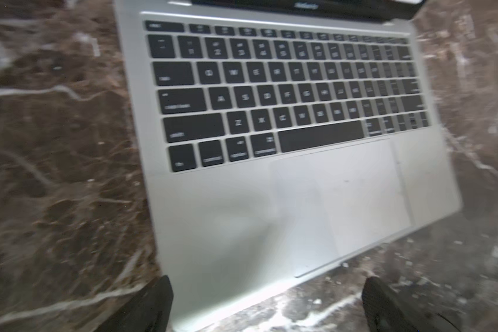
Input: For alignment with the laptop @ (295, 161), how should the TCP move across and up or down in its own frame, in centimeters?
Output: 2.5 cm to the right and 2.6 cm up
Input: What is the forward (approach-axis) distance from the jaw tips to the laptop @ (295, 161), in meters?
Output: Roughly 0.086 m
